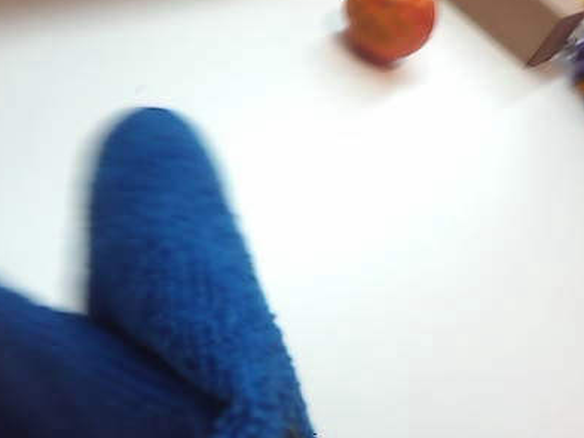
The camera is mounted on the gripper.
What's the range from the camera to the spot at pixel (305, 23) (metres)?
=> 0.572 m
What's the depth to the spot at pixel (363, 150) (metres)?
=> 0.486 m
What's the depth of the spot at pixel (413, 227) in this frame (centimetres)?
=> 45.2 cm
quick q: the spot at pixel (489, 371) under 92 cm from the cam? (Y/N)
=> Y
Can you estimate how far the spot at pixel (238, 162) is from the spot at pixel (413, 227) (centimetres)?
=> 12.6 cm
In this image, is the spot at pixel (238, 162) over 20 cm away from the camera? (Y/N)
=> Y
